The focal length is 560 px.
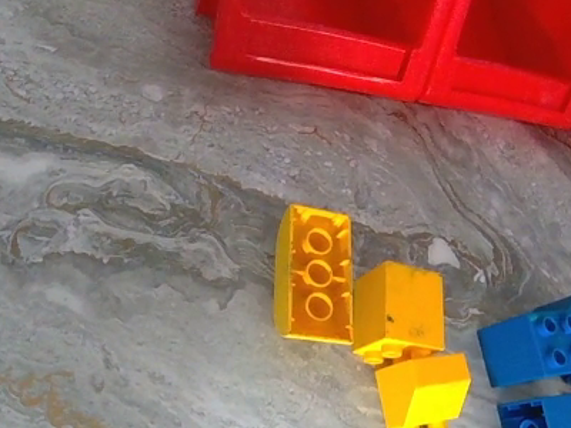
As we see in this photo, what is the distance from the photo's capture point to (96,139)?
267 millimetres

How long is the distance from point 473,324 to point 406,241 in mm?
59

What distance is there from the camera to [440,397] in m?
0.248

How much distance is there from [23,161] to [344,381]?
17.8 centimetres

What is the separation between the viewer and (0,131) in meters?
0.251

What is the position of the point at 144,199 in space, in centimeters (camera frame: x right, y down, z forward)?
(-6.6, -0.7, 26.4)

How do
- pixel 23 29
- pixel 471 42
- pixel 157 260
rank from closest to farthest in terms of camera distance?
pixel 157 260 → pixel 23 29 → pixel 471 42

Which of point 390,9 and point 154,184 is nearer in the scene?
point 154,184

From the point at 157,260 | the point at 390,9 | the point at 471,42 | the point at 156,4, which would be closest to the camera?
the point at 157,260

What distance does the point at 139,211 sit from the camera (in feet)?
0.852

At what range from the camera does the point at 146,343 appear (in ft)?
0.773

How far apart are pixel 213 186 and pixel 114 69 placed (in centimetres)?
7.7

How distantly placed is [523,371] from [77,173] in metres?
0.236

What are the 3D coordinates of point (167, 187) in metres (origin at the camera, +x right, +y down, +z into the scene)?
(-0.057, -0.012, 0.271)

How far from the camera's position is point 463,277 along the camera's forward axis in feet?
1.038

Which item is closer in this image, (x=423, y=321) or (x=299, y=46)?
(x=423, y=321)

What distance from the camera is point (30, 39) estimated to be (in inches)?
10.87

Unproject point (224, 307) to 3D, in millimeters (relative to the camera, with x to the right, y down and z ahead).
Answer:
(-28, 43, 256)

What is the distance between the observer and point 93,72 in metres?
0.282

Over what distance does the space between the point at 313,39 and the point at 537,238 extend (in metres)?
0.189

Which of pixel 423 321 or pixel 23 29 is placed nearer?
pixel 423 321

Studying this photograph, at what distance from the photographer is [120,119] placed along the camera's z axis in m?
0.276

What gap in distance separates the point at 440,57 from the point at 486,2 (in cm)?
14.9
